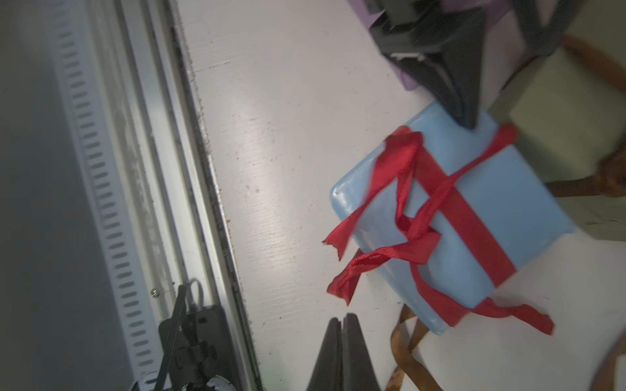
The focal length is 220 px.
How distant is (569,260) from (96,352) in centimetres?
54.8

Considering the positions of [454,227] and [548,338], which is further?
[548,338]

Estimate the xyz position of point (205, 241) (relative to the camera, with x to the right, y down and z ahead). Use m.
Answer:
(-0.137, 0.043, 0.255)

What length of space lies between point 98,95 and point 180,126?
0.11 metres

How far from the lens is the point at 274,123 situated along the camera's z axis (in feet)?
0.83

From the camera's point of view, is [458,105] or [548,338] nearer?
[458,105]

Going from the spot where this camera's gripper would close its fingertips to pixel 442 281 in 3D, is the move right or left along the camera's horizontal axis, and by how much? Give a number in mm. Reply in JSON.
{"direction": "right", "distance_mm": 85}

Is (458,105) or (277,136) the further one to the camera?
(277,136)

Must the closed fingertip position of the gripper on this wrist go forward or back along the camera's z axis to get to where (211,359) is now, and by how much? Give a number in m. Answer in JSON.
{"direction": "back", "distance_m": 0.025}

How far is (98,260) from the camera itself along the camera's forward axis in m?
0.26

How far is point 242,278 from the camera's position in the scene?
251 millimetres

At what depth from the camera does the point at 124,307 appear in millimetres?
254

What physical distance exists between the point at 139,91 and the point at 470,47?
33.0 cm

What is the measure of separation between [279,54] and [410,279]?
0.852 ft

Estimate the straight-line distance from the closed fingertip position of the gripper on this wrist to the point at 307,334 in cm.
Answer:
17.8

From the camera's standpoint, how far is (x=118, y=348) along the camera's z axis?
254mm

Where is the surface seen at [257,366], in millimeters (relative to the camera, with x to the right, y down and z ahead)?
(-75, 176, 249)

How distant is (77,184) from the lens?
0.848 ft

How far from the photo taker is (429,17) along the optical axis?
10.4cm

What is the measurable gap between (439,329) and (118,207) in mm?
349

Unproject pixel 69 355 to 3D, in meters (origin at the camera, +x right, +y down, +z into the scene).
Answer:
(-0.297, 0.167, 0.256)

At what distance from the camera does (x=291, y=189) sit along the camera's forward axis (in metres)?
0.25

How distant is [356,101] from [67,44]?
1.149 ft

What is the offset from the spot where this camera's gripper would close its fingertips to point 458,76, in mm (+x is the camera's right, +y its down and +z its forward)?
(68, -110, 16)

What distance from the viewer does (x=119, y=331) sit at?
254mm
